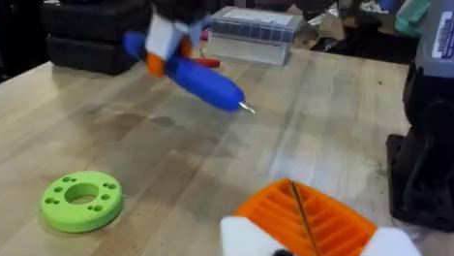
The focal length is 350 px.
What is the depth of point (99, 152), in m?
0.503
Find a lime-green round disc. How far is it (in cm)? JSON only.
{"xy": [83, 197], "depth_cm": 42.2}
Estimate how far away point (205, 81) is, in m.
0.474
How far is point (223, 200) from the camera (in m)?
0.433
